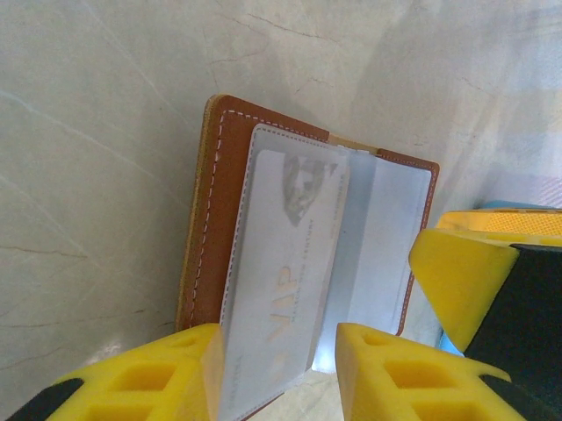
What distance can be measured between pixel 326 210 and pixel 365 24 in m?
0.080

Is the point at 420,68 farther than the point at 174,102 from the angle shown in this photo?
Yes

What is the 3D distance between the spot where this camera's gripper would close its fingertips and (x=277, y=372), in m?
0.039

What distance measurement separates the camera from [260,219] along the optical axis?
98mm

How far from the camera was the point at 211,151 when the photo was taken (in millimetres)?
82

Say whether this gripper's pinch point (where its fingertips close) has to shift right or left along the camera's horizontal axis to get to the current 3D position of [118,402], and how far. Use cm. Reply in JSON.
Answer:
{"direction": "left", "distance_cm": 2.7}

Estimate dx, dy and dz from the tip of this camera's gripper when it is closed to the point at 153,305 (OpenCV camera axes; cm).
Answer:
(-3.7, -0.7, 0.8)

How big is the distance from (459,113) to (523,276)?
0.521 ft

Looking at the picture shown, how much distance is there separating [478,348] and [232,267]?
7.4cm

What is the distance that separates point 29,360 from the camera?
0.082 meters

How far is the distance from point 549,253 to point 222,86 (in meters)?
0.099

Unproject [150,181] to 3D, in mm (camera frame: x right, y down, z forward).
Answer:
(-34, -8, 94)

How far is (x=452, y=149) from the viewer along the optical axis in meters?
0.220

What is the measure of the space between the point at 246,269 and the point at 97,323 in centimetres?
4.2

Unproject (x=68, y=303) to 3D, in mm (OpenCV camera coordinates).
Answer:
(-52, 23, 85)

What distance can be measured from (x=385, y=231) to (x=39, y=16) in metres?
0.145

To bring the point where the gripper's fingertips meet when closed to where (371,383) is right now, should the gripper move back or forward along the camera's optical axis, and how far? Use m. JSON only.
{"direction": "back", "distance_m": 0.031}

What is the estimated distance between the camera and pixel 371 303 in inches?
6.64

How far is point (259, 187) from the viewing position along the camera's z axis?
9.5 cm

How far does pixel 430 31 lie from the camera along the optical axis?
0.175 metres

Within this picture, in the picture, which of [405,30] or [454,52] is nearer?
[405,30]

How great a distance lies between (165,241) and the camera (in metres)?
0.100

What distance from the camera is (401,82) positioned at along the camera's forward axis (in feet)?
0.544

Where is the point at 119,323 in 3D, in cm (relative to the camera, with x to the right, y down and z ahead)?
(-4.3, 3.1, 9.5)

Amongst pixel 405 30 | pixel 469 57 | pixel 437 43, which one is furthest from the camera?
pixel 469 57

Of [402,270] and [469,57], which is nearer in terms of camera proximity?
[402,270]

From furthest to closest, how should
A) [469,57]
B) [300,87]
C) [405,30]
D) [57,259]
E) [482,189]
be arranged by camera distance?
[482,189]
[469,57]
[405,30]
[300,87]
[57,259]
